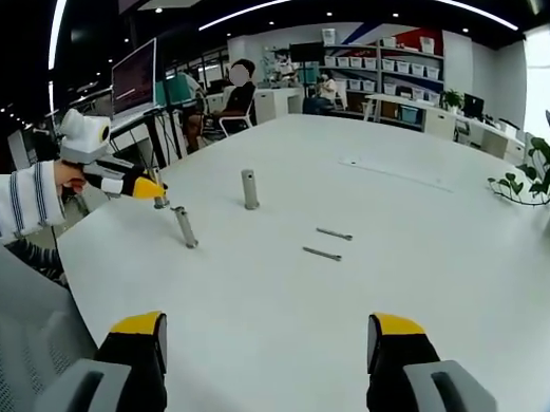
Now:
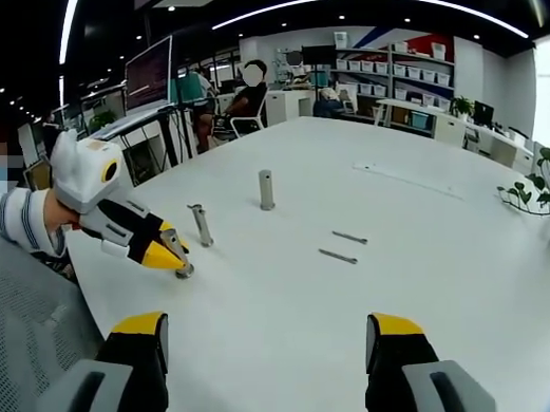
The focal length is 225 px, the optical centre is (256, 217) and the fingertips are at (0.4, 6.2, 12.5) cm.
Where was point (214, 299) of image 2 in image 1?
[201, 299]
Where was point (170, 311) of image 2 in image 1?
[166, 310]
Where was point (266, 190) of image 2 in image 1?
[249, 189]
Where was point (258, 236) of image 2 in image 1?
[241, 235]
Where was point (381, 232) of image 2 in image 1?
[368, 228]
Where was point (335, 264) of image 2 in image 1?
[320, 262]
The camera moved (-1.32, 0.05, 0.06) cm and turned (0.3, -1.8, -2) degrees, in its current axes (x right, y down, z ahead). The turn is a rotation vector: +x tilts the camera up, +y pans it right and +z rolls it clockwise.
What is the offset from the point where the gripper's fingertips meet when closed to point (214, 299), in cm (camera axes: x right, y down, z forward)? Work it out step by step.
Match in image 1: (201, 299)
Lens distortion: too large to triangulate
Depth ≈ 23.5 cm
Right of the camera ≈ -4.6 cm
Down from the camera ≈ 9.1 cm
Offset = (right, down, depth) − fingertips = (-4.6, 9.1, 23.5) − (0.4, 6.2, 12.5) = (-5.0, 2.9, 11.0) cm
Is that point where the fingertips would close? no
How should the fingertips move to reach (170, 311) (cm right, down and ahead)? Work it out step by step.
Match in image 1: (166, 310)
Lens distortion: too large to triangulate
Depth ≈ 22.4 cm
Right of the camera ≈ -9.6 cm
Down from the camera ≈ 10.5 cm
Offset = (right, down, depth) − fingertips = (-9.6, 10.5, 22.4) − (0.4, 6.2, 12.5) = (-10.0, 4.3, 9.9) cm
Is that point where the fingertips would close? no
